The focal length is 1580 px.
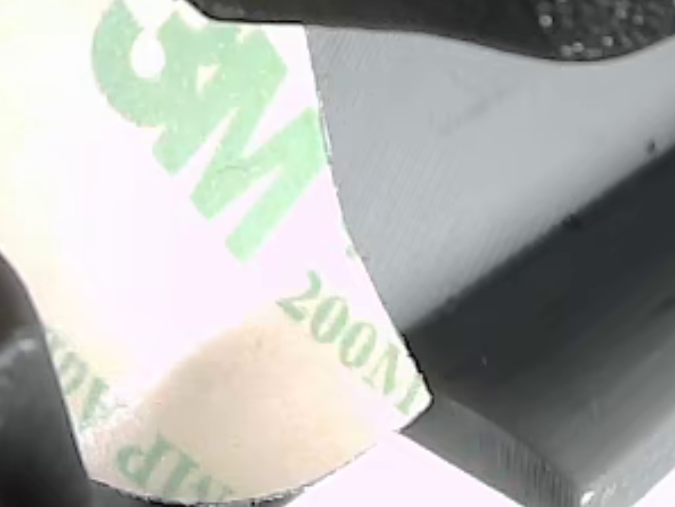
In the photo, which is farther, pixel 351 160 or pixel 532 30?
pixel 351 160

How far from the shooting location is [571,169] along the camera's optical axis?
0.136 m

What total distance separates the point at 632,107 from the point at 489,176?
19mm

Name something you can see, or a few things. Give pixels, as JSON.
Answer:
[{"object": "tan printed liner film", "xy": [223, 255]}]

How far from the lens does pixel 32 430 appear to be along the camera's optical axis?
74mm

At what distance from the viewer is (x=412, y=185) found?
12.1 centimetres

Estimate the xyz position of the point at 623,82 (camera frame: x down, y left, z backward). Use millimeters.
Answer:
(-15, -25, -137)

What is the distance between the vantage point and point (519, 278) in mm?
133

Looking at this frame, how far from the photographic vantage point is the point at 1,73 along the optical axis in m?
0.090

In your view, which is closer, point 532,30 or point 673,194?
point 532,30

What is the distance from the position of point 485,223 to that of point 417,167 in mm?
11

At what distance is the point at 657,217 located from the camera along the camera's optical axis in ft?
0.455

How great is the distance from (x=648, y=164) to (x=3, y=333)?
85 mm

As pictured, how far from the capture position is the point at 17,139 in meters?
0.092

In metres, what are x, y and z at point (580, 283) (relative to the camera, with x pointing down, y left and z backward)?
(0.002, -0.020, -0.132)

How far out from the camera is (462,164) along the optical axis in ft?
0.411
